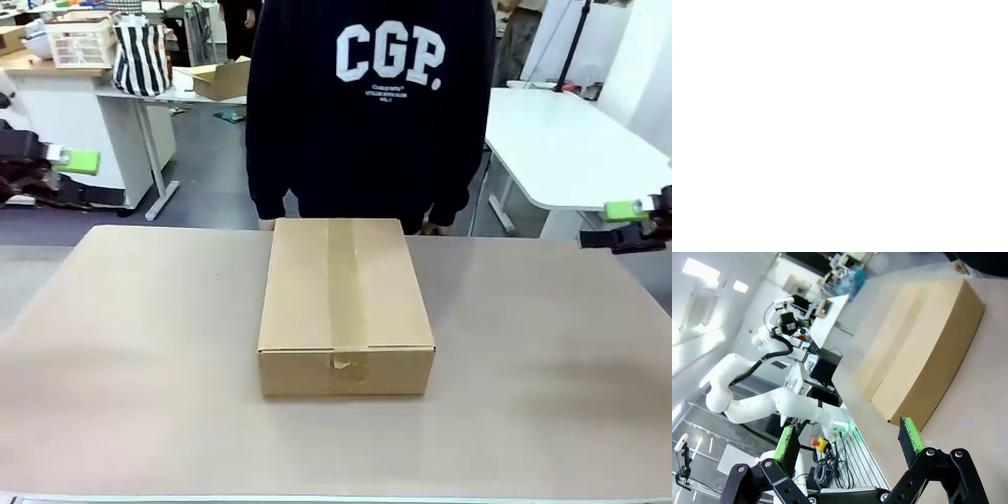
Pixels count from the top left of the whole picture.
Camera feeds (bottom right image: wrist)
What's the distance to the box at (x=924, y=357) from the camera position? around 34.9 centimetres
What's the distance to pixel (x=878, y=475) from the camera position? around 65.7 centimetres
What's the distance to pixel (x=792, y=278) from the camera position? around 400.9 centimetres
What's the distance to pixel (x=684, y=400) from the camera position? around 241.1 centimetres
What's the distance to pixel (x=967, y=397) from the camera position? around 33.2 centimetres
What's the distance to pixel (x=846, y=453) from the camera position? around 87.9 centimetres
